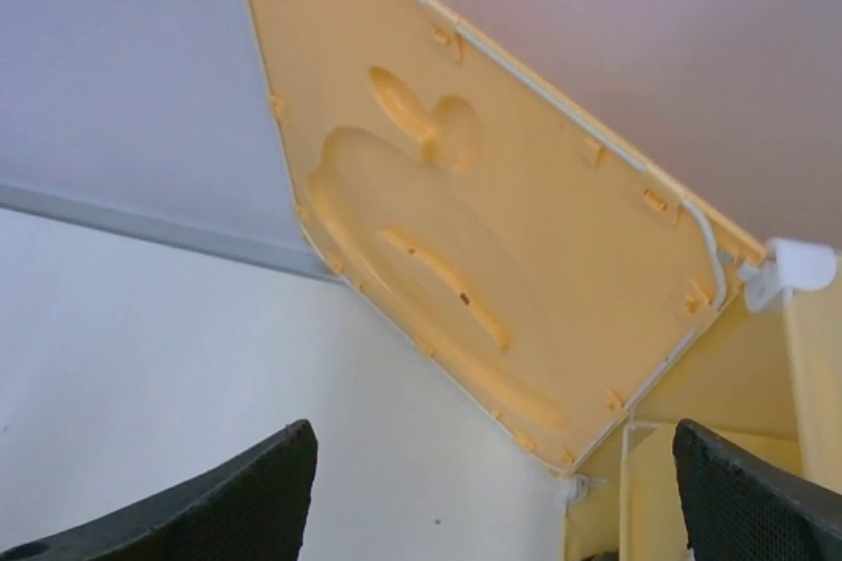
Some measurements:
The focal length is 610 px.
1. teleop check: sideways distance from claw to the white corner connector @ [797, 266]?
11.3 cm to the right
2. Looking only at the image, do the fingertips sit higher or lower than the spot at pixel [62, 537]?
Higher
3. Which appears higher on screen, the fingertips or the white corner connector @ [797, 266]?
The white corner connector @ [797, 266]
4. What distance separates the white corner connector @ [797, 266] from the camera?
Around 22.6 cm
